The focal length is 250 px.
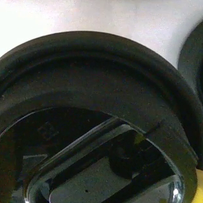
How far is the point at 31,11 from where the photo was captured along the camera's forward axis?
0.193 metres

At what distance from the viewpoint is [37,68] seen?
8.0cm

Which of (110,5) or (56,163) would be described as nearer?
(56,163)

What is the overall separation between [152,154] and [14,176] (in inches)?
1.71

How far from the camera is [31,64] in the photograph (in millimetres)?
80

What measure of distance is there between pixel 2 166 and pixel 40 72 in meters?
0.031

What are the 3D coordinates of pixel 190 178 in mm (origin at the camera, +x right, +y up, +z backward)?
(26, -22, -77)

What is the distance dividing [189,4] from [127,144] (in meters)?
0.160

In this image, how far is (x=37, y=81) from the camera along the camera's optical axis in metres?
0.072

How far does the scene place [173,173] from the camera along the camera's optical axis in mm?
78

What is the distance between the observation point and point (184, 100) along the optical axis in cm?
8.9

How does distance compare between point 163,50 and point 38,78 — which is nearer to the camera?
point 38,78

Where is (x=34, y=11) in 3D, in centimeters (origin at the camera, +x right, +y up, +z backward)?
(-5.3, 7.1, -19.3)

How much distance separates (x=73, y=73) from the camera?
0.074 meters

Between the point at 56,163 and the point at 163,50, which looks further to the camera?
the point at 163,50

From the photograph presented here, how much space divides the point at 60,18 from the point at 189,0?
100 millimetres

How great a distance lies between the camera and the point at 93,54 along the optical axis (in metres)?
0.081
